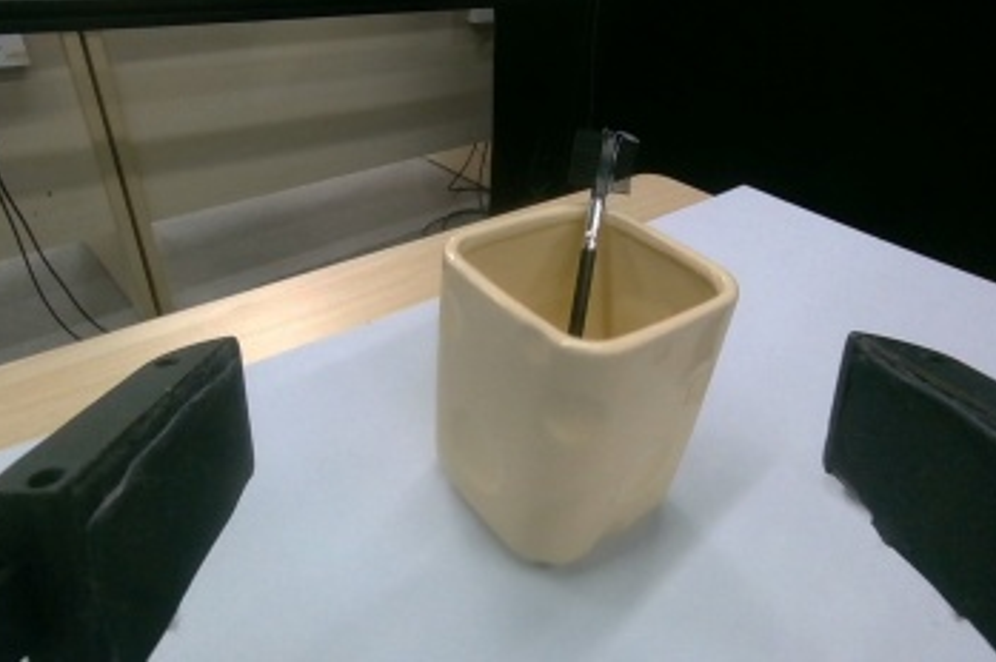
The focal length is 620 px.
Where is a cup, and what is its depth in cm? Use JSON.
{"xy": [577, 375], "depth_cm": 17.4}
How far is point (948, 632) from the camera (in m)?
0.225
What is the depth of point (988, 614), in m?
0.068
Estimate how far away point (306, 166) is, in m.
1.533
